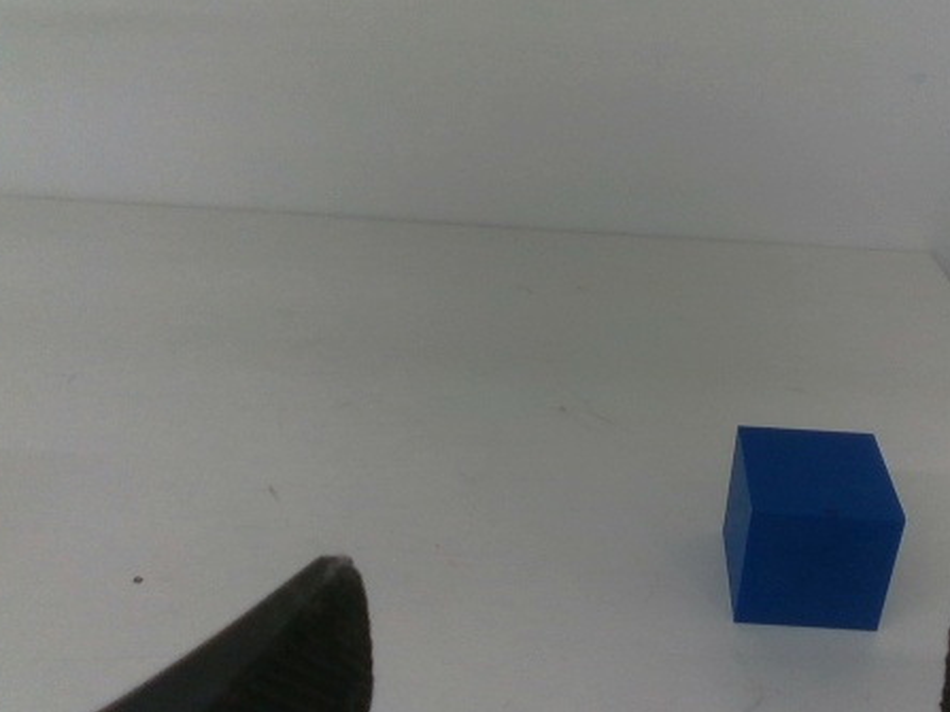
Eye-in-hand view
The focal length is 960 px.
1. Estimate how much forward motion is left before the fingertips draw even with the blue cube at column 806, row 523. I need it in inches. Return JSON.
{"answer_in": 7.0}
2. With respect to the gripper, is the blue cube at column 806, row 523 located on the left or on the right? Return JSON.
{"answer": "right"}
